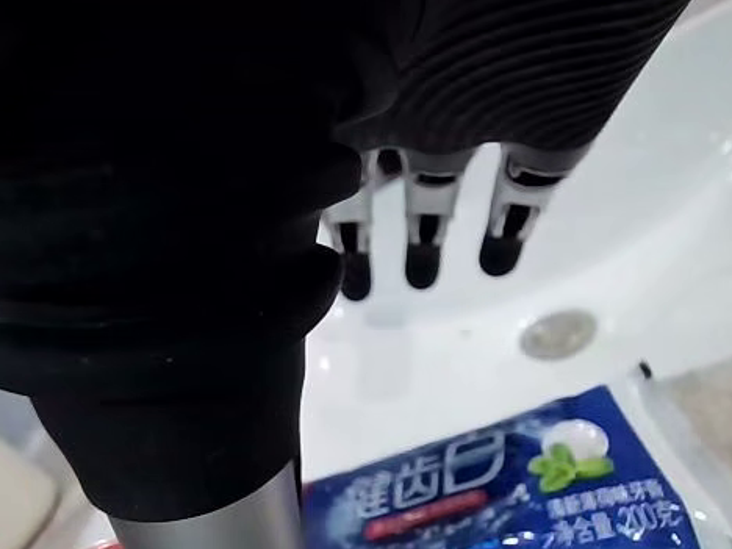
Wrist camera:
Range to point (526, 305)?
34.9 cm
Give the depth of point (305, 312) relative to the camera.
6.1 cm
how far apart point (535, 340) and point (681, 3)
27.3 cm
